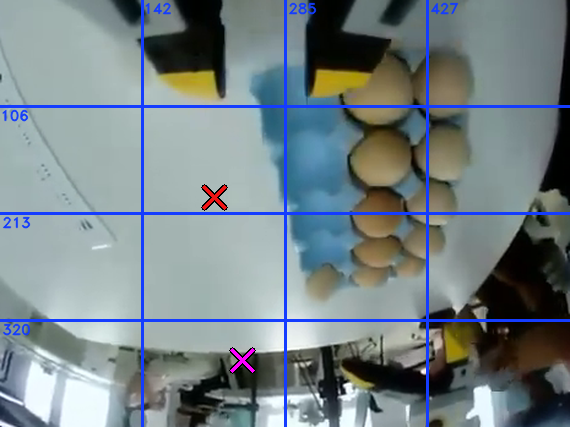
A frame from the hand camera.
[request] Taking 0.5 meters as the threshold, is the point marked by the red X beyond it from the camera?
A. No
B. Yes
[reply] A.
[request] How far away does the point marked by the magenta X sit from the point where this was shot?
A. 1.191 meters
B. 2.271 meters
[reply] B.
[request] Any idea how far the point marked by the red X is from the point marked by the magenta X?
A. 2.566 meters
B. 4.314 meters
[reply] A.
